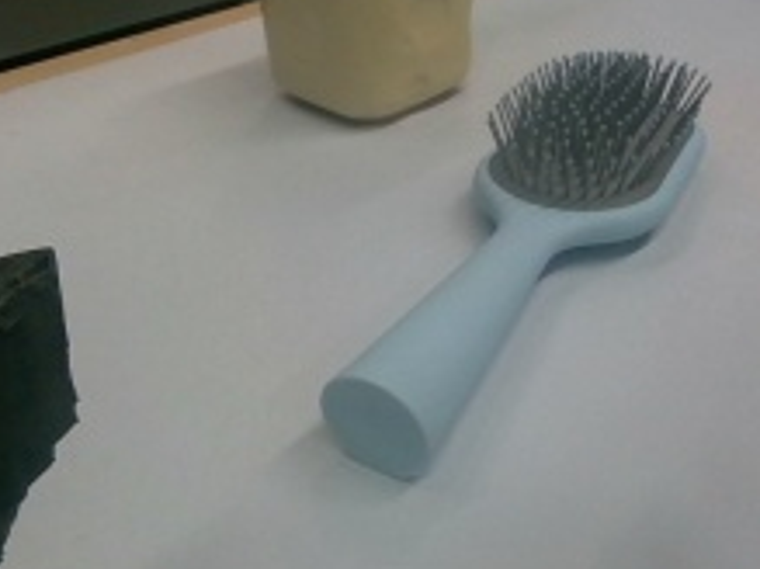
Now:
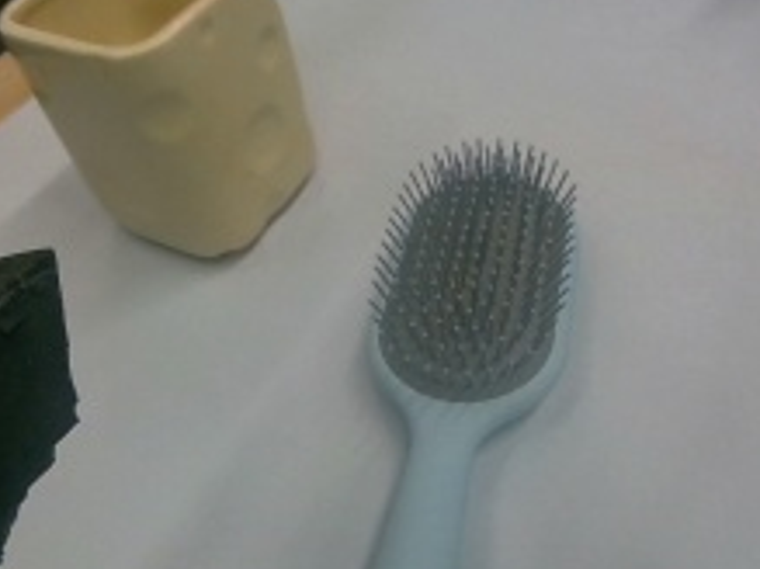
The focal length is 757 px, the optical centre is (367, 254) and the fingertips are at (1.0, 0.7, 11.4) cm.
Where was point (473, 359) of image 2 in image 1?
[574, 179]
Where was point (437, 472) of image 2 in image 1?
[504, 255]
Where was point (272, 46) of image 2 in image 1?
out of view
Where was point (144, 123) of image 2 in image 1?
out of view
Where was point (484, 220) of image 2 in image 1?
[612, 87]
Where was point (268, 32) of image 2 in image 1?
out of view
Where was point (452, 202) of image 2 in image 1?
[585, 67]
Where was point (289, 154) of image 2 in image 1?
[445, 50]
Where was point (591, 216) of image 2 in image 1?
[725, 150]
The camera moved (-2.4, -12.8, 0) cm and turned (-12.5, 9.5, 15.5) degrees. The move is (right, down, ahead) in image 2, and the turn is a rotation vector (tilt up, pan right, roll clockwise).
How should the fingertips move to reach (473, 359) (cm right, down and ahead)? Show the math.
In image 1: (574, 179)
Lens distortion: small
Corrected for the turn = (574, 179) rotated by (12.5, -9.5, -15.5) degrees = (402, -26)
Shift in y = -26 - 359 = -385 px
Pixels from centre = -26 - 254 = -280 px
Depth = (focal length * move down - pixels from centre * move ahead) / shift = (757 * (-12.8) - (-280) * 0) / (-385) = (-9689.6 - 0) / (-385) = -9689.6 / (-385) = 25.2 cm
Right of the camera = (x - centre x) * depth / focal length = (473 - 367) * 25.2 / 757 = 3.5 cm
Down from the camera = (y - centre y) * depth / focal length = (359 - 254) * 25.2 / 757 = 3.5 cm
Offset = (right, down, depth) - fingertips = (3.5, 3.5, 25.2) - (1.0, 0.7, 11.4) = (2.5, 2.8, 13.8) cm
Would closing now pinch that exact spot? no
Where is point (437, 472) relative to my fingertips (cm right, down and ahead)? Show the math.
In image 1: (504, 255)
Lens distortion: small
Corrected for the turn = (504, 255) rotated by (12.5, -9.5, -15.5) degrees = (353, 70)
Shift in y = 70 - 472 = -402 px
Pixels from centre = 70 - 254 = -184 px
Depth = (focal length * move down - pixels from centre * move ahead) / shift = (757 * (-12.8) - (-184) * 0) / (-402) = (-9689.6 - 0) / (-402) = -9689.6 / (-402) = 24.1 cm
Right of the camera = (x - centre x) * depth / focal length = (437 - 367) * 24.1 / 757 = 2.2 cm
Down from the camera = (y - centre y) * depth / focal length = (472 - 254) * 24.1 / 757 = 6.9 cm
Offset = (right, down, depth) - fingertips = (2.2, 6.9, 24.1) - (1.0, 0.7, 11.4) = (1.2, 6.2, 12.7) cm
Would closing now pinch that exact spot? no
